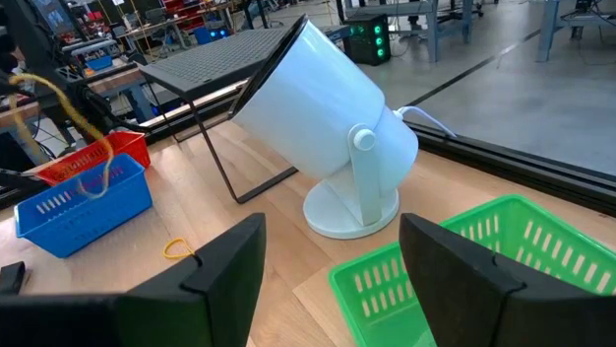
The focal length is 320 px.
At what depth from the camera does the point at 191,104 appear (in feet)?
1.113

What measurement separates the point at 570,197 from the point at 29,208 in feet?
2.084

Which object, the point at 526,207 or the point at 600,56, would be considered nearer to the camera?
the point at 526,207

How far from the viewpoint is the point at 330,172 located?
271mm

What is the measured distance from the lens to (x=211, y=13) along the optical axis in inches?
159.88

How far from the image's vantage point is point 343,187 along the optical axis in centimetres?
28.9

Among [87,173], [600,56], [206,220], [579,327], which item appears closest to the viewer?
[579,327]

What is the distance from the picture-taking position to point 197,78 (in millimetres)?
363

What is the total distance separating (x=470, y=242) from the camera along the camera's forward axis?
81 millimetres

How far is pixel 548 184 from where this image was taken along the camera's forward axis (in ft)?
0.979

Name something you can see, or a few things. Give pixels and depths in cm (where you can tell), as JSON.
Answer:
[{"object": "blue basket", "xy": [82, 210], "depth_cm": 38.9}, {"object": "red basket", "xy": [126, 146]}]

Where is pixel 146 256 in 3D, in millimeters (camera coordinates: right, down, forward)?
(-187, 96, 366)

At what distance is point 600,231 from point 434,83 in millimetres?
2537

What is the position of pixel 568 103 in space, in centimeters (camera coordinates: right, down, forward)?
(152.7, -41.2, 186.2)

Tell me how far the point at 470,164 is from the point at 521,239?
5.63 inches

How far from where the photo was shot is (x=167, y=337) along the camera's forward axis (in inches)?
1.77

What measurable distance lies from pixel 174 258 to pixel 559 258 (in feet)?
1.138

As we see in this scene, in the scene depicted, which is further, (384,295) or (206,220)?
(206,220)
